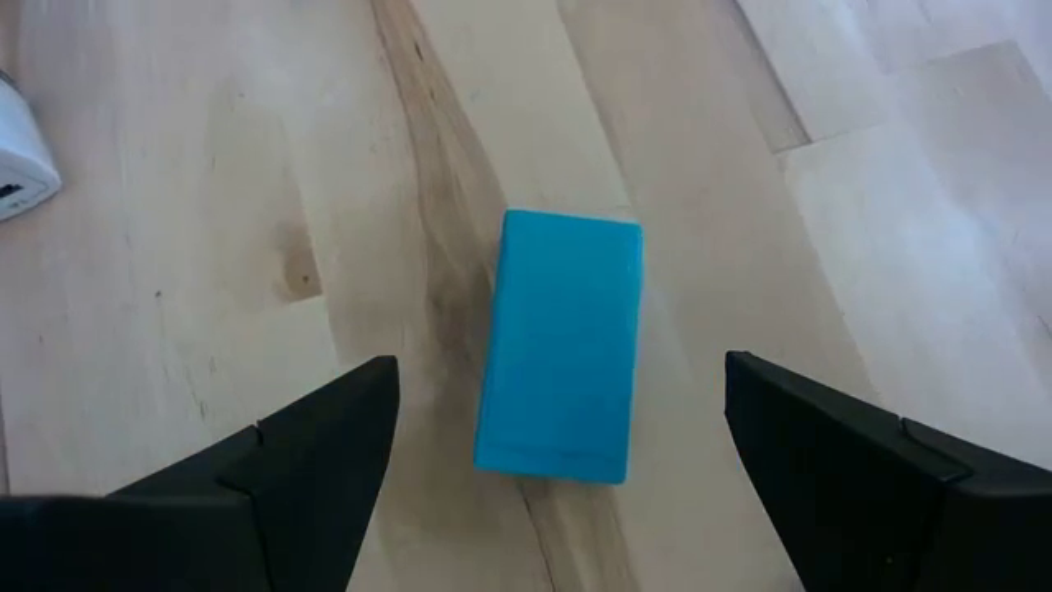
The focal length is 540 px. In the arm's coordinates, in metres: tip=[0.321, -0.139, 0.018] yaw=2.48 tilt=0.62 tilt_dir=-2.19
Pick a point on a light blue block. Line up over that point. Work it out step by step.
Light blue block: at (562, 347)
Where the gripper would land: (570, 389)
Offset right in the image ~ -0.002 m
Offset up in the image ~ 0.010 m
Image right, in the arm's axes = (cos(yaw), sin(yaw)) = (cos(2.48), sin(2.48)) = (-0.789, 0.614)
Image up, in the arm's axes = (-sin(yaw), cos(yaw)) = (-0.614, -0.789)
Move = offset right * image right + offset up * image up = -0.002 * (-0.789, 0.614) + 0.010 * (-0.614, -0.789) = (-0.005, -0.009) m
New position = tip + move = (0.321, -0.139) + (-0.005, -0.009) = (0.316, -0.148) m
Distance to move = sqrt((-0.005)**2 + (-0.009)**2) = 0.010 m
Already lined up (within 0.02 m)? 0.010 < 0.02, so yes
